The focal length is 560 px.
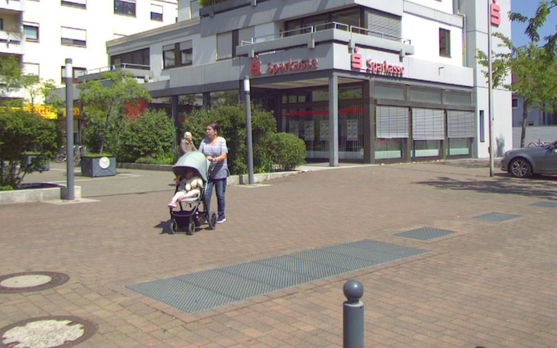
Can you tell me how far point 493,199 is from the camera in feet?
40.0

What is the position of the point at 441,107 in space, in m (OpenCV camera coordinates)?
(7.46, -2.98, 25.82)

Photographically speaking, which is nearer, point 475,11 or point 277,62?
point 277,62

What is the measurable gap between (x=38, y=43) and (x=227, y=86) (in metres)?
19.9

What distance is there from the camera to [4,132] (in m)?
12.2

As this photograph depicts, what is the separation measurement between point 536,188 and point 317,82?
11.1m

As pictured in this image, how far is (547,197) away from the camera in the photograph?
1263 centimetres

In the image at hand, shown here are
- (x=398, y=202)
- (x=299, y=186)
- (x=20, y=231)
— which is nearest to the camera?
(x=20, y=231)

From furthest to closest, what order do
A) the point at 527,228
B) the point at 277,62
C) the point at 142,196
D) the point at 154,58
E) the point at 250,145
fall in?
1. the point at 154,58
2. the point at 277,62
3. the point at 250,145
4. the point at 142,196
5. the point at 527,228

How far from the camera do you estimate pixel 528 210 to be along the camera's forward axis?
35.1 ft

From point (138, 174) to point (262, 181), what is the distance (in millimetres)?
6977

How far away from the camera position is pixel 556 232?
8.45 m

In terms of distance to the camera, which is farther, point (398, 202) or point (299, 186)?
point (299, 186)

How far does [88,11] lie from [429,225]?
122 ft

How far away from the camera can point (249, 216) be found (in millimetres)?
9448

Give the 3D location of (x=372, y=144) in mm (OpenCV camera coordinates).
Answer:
(3678, -1130, 22146)

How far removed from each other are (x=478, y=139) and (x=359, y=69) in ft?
33.0

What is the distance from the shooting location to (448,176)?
17.1m

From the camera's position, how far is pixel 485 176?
17.2m

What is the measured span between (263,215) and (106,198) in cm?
487

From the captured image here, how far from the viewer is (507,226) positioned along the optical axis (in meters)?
8.95

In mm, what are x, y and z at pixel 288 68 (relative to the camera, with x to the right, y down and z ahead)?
(377, -3999, 21756)

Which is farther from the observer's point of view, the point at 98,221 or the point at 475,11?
the point at 475,11
